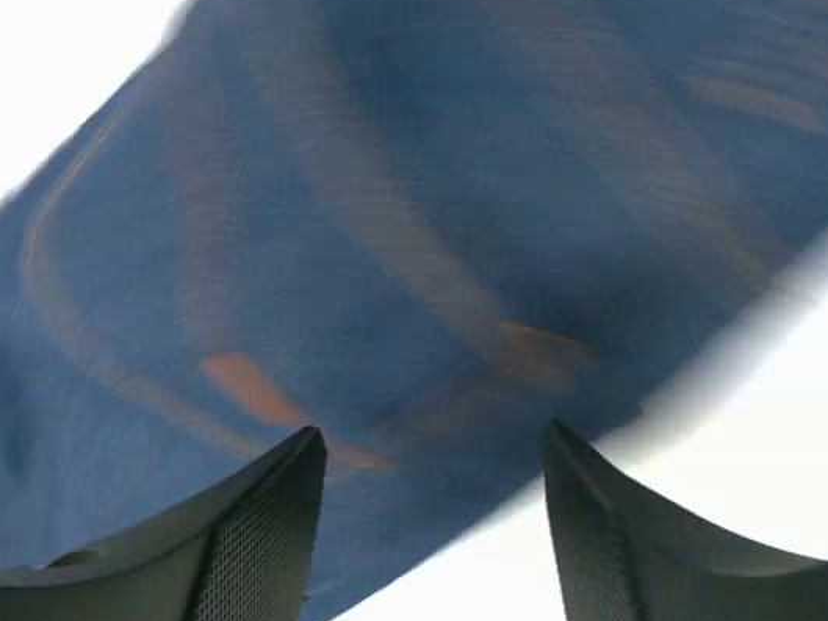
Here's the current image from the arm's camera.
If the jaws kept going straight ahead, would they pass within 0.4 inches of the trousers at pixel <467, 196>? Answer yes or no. no
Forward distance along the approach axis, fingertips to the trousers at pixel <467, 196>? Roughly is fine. 7 centimeters forward.
